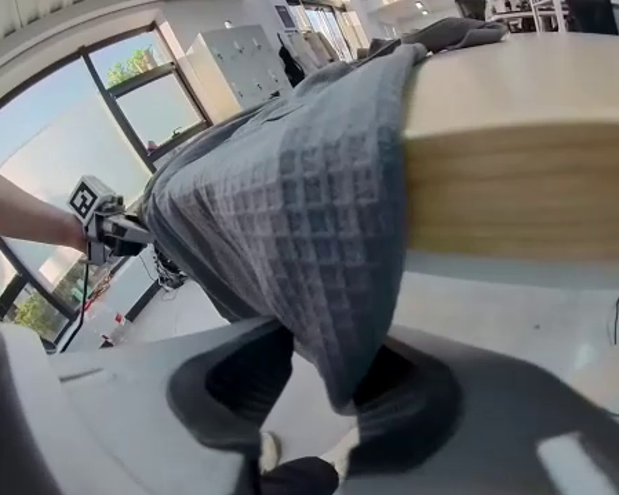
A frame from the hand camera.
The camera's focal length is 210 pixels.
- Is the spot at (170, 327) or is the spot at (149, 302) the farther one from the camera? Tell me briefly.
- The spot at (149, 302), I'd say.
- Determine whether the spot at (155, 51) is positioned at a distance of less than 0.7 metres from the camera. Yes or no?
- no
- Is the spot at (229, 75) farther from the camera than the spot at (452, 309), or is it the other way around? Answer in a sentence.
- The spot at (229, 75) is the more distant one.
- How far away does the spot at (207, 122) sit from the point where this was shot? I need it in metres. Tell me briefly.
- Around 2.17 metres.
